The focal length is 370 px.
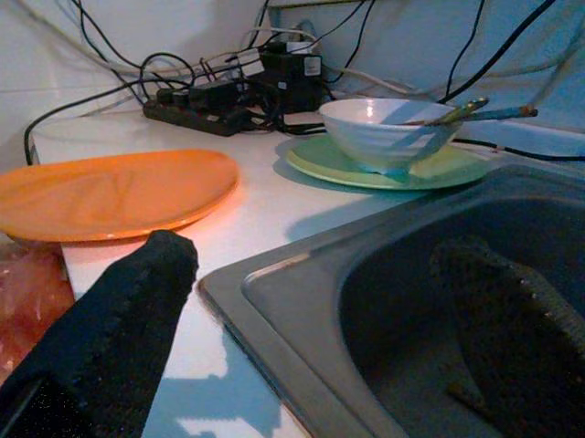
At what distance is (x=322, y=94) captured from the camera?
0.767m

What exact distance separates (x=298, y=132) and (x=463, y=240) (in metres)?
0.522

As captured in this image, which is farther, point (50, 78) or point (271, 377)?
point (50, 78)

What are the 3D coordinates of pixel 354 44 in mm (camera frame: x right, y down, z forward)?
(121, -321, 699)

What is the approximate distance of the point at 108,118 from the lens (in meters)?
0.731

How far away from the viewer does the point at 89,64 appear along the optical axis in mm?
717

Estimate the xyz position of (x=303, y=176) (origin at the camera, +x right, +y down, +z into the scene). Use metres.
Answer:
(0.014, -0.042, 0.426)

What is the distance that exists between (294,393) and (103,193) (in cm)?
30.4

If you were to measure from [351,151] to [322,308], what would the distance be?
0.749ft

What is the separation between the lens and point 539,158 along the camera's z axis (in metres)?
0.469

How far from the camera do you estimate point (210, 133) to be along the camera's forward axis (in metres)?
0.620

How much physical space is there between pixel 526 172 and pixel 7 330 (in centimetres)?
60.9

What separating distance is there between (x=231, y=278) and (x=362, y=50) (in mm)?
586

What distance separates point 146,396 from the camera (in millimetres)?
73

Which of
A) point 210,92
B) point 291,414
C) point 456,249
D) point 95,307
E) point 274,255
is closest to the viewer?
point 95,307

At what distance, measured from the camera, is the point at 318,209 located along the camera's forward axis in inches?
13.58

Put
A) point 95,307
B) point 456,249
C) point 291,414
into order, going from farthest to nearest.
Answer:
point 291,414
point 456,249
point 95,307

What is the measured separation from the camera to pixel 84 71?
71.7cm

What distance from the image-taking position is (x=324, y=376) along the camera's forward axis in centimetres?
17.6

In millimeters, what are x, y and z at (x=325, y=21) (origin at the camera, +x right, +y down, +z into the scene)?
(72, -393, 752)

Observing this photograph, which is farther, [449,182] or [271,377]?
[449,182]

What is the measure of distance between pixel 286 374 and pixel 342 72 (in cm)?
67.3
